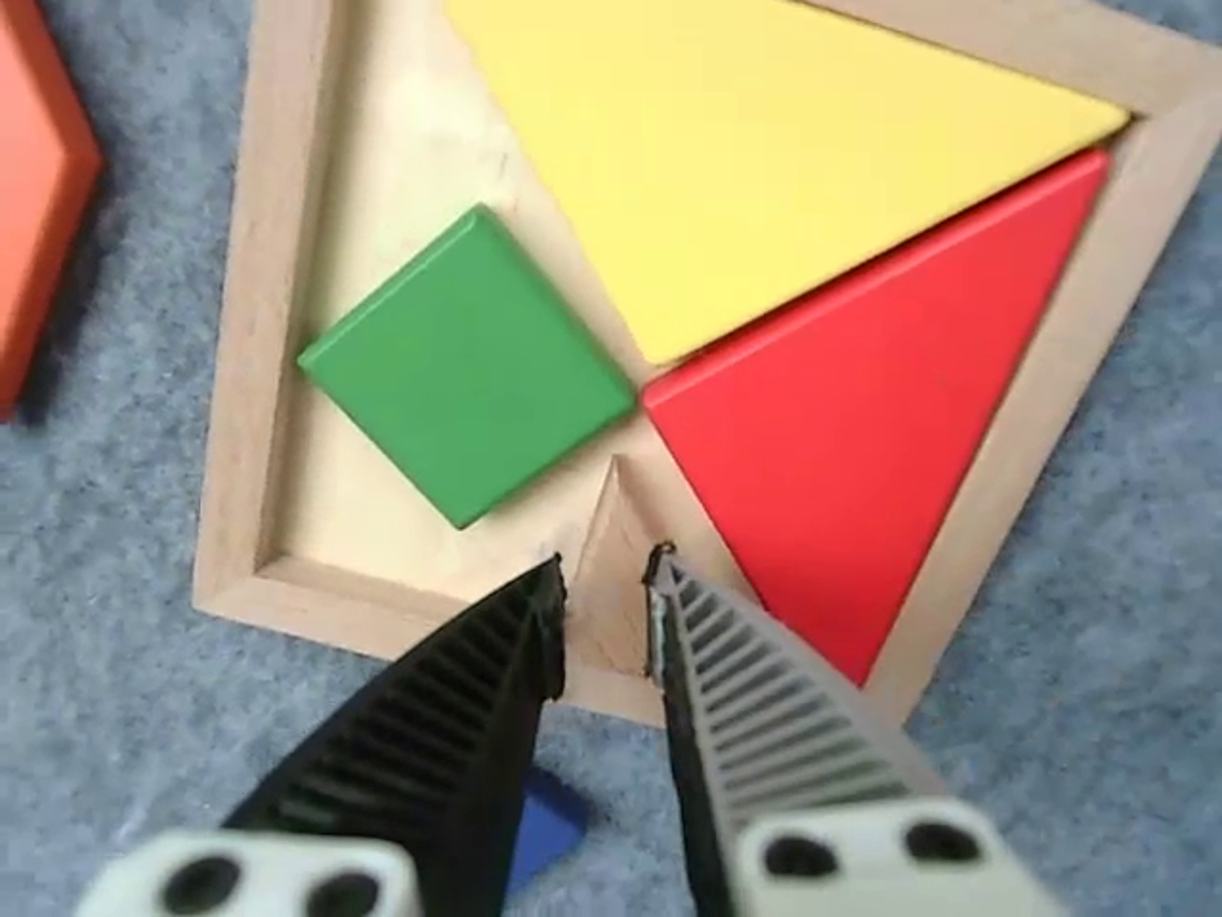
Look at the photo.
In a horizontally flipped copy of this image, which side of the large yellow triangle at (732,151) would the green square be on, left or right?
=> Right.
Which piece, right or left, would the green square land in if the picture were sliced top to bottom at a point between the large yellow triangle at (732,151) and the green square?
=> Left.
